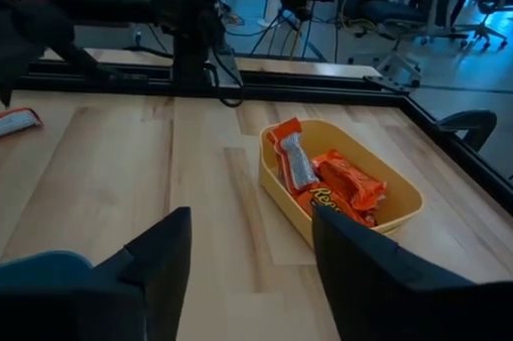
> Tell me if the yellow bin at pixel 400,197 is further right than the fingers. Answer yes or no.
Yes.
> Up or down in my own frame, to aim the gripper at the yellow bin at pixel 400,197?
down
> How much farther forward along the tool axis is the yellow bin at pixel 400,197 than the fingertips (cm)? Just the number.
17.7
